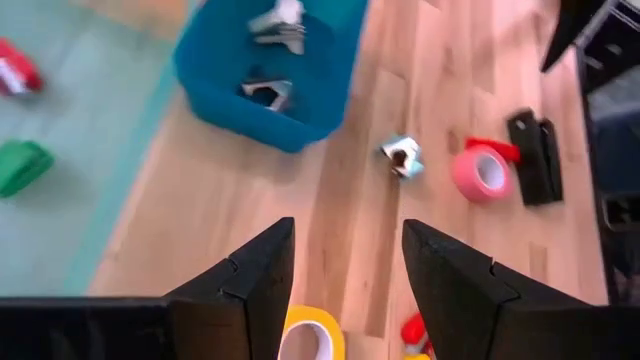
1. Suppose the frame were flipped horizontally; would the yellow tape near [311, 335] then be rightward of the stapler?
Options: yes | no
yes
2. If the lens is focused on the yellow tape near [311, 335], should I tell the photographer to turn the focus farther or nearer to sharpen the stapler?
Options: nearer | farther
farther
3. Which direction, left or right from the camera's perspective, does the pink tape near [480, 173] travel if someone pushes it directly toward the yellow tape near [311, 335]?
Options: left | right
left
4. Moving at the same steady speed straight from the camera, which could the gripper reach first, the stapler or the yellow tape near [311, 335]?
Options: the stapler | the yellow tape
the yellow tape
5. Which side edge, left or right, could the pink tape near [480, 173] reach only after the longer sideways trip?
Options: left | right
left
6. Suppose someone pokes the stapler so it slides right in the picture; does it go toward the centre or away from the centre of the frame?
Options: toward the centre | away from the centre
away from the centre
